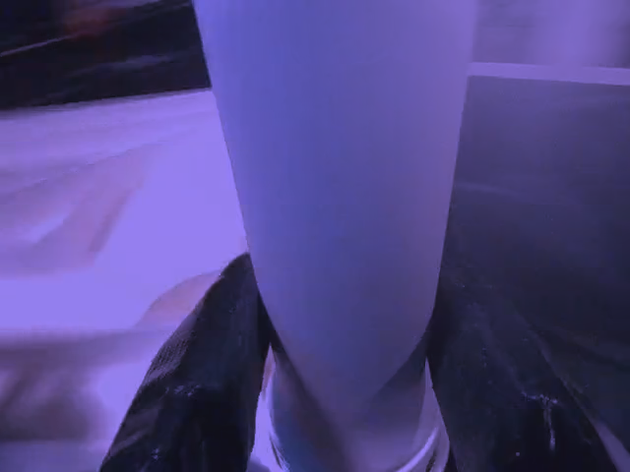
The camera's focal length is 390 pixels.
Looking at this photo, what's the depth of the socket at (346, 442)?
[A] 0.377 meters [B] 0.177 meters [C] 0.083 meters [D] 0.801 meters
[C] 0.083 meters

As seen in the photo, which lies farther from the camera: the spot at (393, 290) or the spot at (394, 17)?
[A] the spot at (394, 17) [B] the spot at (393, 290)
[B] the spot at (393, 290)

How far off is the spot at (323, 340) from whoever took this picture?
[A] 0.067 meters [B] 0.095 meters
[A] 0.067 meters

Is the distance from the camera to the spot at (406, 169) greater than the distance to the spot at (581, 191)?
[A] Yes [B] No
[B] No

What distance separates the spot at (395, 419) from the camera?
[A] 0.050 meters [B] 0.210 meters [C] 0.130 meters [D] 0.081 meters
[D] 0.081 meters

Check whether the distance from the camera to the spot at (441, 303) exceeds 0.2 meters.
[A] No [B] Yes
[A] No

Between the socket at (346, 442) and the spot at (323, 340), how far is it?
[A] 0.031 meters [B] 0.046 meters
[A] 0.031 meters

